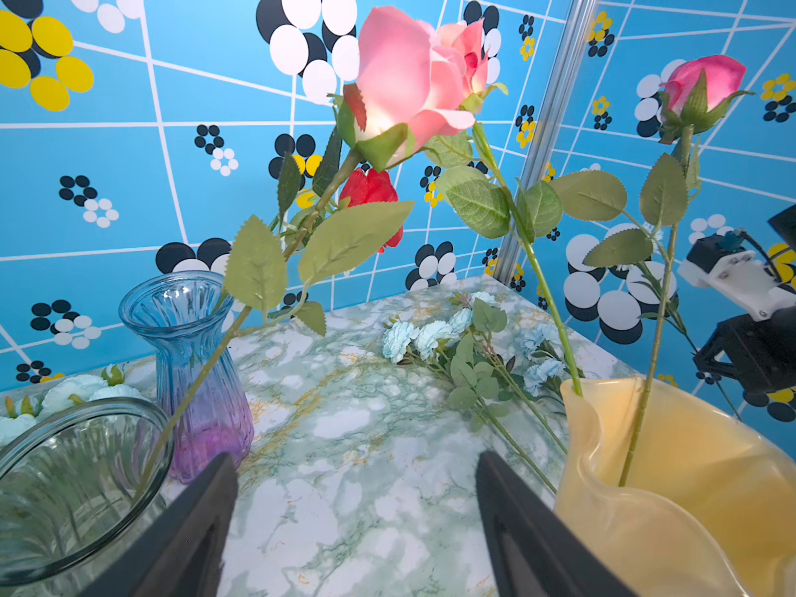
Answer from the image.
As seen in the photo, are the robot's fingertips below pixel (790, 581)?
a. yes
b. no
b. no
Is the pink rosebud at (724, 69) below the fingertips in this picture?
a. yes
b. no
b. no
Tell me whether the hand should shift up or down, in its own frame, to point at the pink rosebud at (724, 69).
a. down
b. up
b. up
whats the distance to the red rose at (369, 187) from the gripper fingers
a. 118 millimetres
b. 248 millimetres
b. 248 millimetres
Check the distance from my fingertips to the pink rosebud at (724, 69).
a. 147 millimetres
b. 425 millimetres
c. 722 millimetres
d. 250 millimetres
b. 425 millimetres
